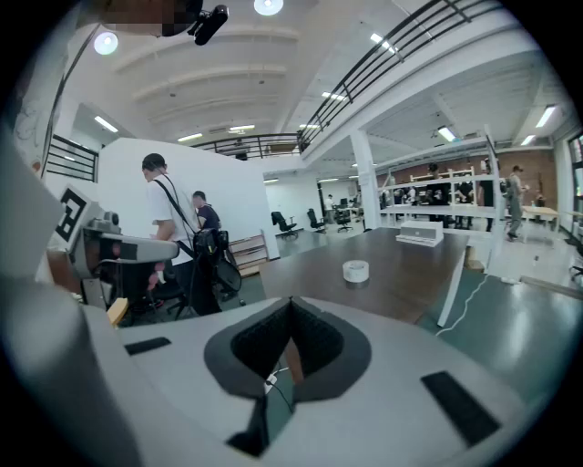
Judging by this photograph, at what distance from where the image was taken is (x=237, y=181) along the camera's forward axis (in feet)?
8.093

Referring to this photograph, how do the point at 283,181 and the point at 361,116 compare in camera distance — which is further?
the point at 283,181

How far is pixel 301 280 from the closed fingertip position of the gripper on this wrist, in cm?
55.0

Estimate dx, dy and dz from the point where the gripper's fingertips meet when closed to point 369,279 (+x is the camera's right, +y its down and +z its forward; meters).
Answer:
(0.324, 0.149, 0.397)

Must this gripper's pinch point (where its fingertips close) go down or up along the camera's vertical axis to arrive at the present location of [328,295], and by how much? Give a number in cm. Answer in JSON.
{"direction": "down", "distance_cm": 18.7}

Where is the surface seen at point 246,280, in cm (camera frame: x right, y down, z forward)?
(-82.5, 89.8, 231.3)

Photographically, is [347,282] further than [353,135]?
No

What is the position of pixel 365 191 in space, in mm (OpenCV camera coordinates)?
(1494, -783, 2547)

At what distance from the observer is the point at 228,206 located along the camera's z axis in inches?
94.88

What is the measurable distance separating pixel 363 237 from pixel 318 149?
3517 millimetres

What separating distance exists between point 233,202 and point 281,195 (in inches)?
126.12

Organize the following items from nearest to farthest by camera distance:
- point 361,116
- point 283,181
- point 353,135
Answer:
1. point 361,116
2. point 353,135
3. point 283,181

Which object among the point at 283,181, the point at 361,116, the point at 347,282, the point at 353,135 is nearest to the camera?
the point at 347,282

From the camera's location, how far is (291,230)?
542.2 centimetres

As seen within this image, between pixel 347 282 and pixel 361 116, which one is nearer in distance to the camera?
pixel 347 282

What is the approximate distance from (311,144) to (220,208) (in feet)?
10.597

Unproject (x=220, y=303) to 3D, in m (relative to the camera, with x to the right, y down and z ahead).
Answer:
(-1.052, 1.072, 1.748)

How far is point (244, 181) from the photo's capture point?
8.312 feet

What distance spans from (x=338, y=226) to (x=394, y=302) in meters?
6.085

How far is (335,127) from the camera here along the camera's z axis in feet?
8.578

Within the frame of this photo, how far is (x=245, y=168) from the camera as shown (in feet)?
8.310

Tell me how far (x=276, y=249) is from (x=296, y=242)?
1813 millimetres

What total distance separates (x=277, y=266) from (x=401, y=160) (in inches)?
104.00

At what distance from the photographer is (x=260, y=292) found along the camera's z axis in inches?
74.75

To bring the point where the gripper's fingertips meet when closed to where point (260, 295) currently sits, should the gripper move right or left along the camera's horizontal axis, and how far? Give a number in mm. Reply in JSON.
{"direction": "left", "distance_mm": 444}

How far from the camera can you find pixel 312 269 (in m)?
0.712

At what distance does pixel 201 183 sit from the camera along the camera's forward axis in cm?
208.0
